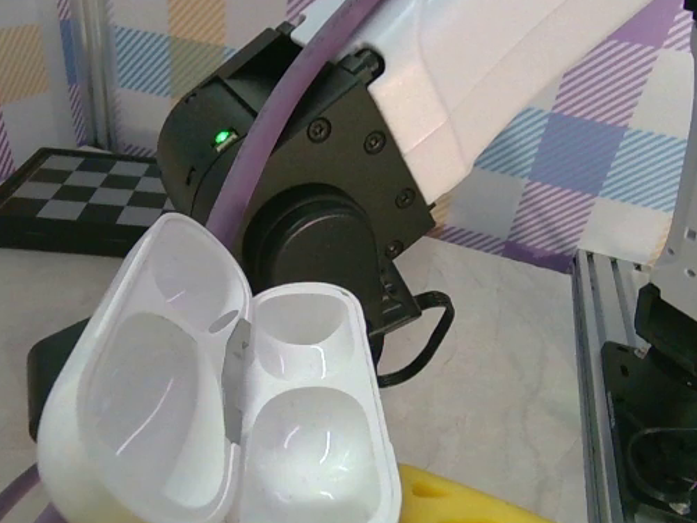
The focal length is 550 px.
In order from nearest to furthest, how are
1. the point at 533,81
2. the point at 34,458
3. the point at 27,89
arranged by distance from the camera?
the point at 533,81, the point at 34,458, the point at 27,89

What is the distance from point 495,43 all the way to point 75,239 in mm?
504

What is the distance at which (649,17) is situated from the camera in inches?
24.15

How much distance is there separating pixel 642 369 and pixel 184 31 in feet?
2.286

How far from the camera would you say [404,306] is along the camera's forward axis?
19.3cm

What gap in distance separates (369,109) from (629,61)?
609mm

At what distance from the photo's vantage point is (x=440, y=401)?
454mm

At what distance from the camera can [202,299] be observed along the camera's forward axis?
0.083 metres

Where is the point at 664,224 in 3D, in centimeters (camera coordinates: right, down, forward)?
(39.0, -4.5, 70.2)

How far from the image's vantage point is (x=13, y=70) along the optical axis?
2.260ft

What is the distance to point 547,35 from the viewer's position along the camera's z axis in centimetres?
16.5

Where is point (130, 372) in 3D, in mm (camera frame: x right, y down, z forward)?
(-25, 12, 59)

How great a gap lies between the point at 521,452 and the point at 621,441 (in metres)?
0.085

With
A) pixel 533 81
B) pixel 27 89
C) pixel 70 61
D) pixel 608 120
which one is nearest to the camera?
pixel 533 81

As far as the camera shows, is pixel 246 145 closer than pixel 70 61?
Yes

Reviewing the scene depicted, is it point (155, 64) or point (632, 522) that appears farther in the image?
point (155, 64)

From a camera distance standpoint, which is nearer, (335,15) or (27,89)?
(335,15)

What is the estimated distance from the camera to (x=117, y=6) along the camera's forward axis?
2.543 ft

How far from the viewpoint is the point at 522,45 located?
6.38 inches

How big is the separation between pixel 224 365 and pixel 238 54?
13.5 cm

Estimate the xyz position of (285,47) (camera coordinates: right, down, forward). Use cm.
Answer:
(-2.0, -6.7, 17.3)

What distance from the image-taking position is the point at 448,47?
150mm

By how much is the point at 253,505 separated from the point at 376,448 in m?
0.016
